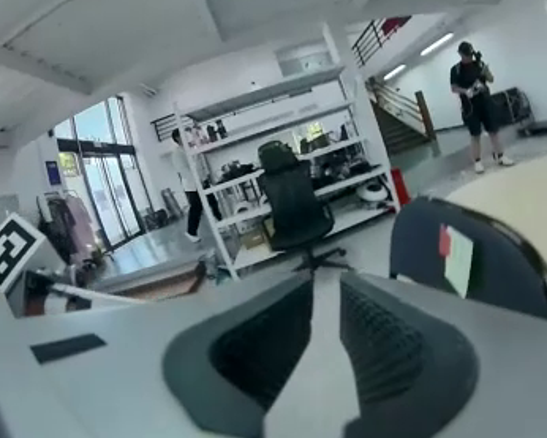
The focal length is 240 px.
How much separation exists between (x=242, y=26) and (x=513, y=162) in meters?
4.09

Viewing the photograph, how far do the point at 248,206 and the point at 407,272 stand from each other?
8.721 feet

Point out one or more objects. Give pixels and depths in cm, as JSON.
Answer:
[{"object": "chair", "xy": [497, 263], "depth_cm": 19.5}]

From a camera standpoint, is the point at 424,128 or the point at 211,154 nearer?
the point at 211,154

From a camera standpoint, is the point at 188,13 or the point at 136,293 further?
the point at 136,293

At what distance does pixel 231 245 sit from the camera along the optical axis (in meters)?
3.16

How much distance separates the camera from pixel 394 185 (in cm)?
243.6

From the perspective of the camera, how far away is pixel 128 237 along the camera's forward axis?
19.925 ft

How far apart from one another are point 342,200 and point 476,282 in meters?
2.92

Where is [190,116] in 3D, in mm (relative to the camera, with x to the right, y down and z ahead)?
(-923, -1043, 2381)

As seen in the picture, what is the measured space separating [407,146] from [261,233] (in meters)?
4.17

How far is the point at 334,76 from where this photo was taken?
2.52 meters

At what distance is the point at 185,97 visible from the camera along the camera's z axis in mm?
6510

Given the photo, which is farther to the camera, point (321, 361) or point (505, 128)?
point (505, 128)

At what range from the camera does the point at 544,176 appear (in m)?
0.47

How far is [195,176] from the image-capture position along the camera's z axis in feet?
7.80

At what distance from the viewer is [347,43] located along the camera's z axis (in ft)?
7.85

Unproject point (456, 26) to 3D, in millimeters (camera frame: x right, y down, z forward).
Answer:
(3853, -4047, 3029)
